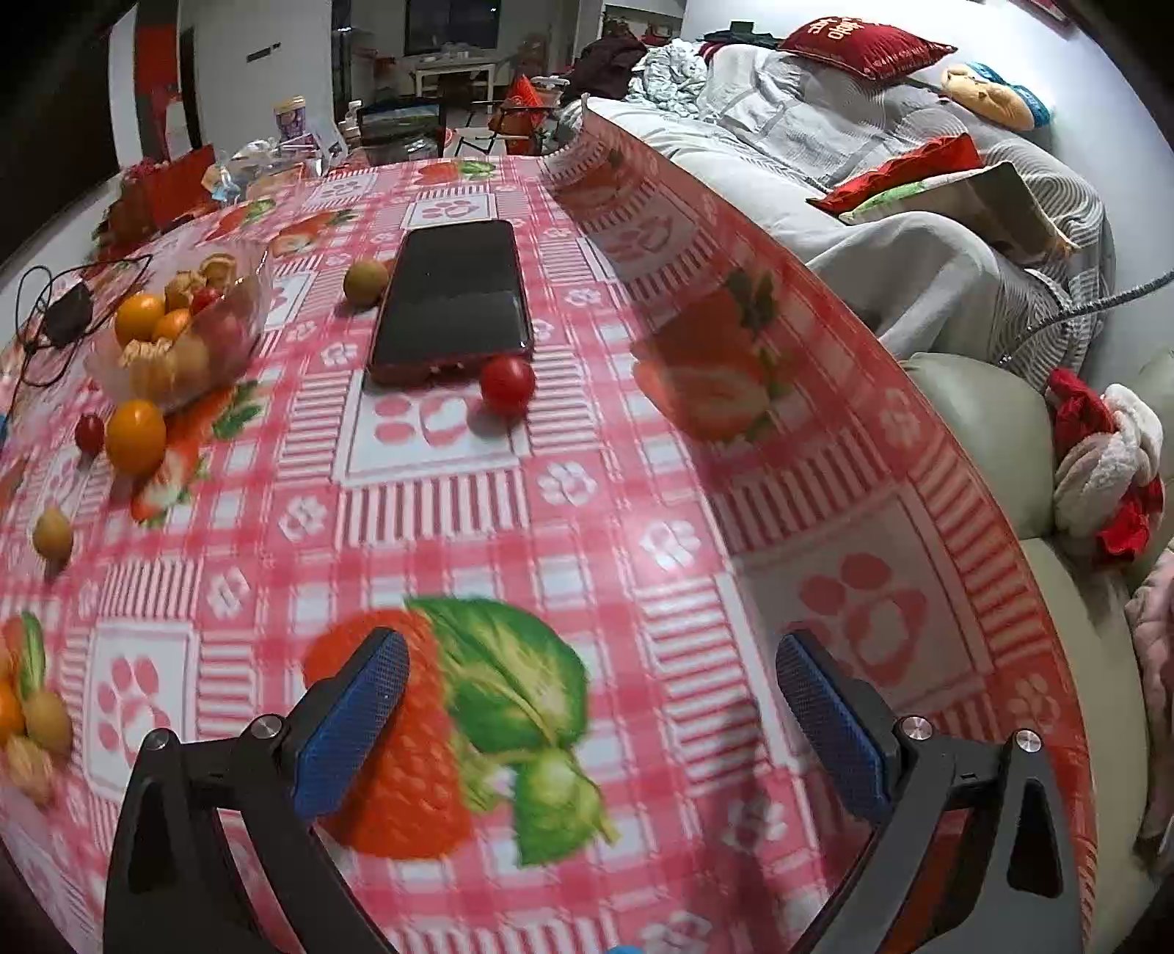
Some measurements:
Give me the width of the cherry tomato at 507,379, please.
The cherry tomato at 507,379: about 0.8 inches.

Find the real distance, not the image one, between the phone at 454,310 and the cherry tomato at 507,379.
It's about 2.7 inches.

Seen from the camera, which is farther off, the cherry tomato at 507,379 or the phone at 454,310?
Looks like the phone.

